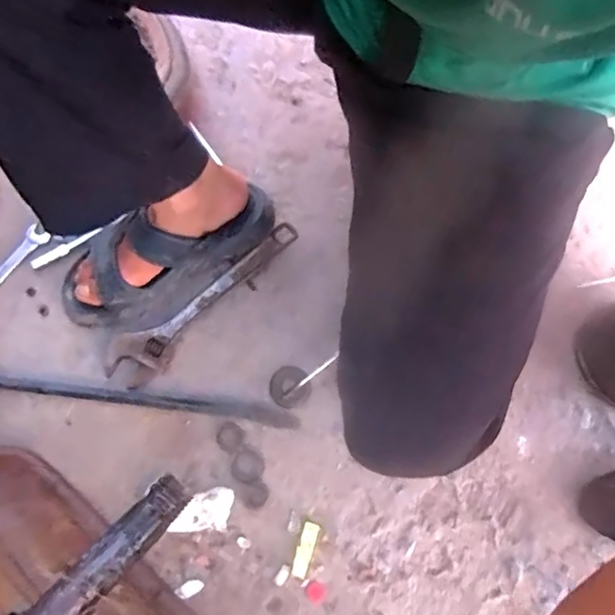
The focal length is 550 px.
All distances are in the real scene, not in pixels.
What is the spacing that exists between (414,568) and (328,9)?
1.880 ft

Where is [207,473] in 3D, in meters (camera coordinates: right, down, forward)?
(-0.116, 0.192, 0.652)

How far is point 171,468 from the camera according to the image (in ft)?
2.140

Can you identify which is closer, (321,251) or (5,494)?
(5,494)

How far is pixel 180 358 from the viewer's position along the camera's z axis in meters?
0.695

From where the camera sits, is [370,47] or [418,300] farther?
[418,300]

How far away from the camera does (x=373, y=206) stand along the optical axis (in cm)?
51.0

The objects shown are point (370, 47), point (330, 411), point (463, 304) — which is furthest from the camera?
point (330, 411)

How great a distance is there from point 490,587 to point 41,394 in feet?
1.860

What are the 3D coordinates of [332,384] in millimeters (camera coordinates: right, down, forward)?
(32, 94, 690)

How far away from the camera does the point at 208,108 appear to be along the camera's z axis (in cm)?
81.5

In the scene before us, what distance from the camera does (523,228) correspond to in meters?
0.481

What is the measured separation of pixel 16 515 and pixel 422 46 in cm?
62.7

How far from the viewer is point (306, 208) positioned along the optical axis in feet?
2.561

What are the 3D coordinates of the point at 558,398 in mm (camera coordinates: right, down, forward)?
(313, 112, 687)

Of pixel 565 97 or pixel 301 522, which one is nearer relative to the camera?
pixel 565 97

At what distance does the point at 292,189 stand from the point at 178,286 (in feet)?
0.721

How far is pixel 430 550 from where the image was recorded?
2.087 ft

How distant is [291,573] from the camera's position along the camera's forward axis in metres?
0.624

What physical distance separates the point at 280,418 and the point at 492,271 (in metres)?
0.320

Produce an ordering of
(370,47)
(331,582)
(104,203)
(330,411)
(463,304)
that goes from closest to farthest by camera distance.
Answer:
(370,47), (463,304), (104,203), (331,582), (330,411)

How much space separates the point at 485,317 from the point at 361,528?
30.3cm

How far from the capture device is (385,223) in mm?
506
